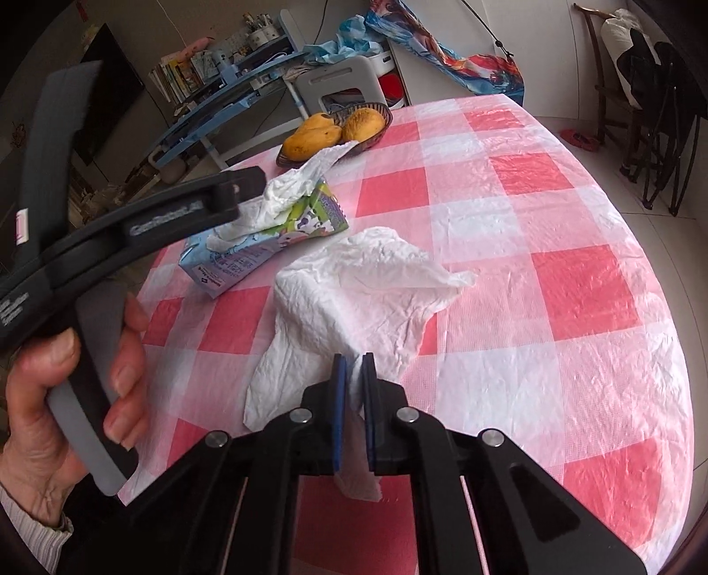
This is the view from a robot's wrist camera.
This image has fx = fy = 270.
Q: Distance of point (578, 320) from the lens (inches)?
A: About 3.8 inches.
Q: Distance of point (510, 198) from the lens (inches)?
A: About 6.0 inches.
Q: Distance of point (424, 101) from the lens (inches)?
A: About 33.9 inches.
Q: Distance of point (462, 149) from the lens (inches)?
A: About 8.0 inches.
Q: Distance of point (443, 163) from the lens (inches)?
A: About 7.9 inches.
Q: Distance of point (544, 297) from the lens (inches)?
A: About 4.3 inches.
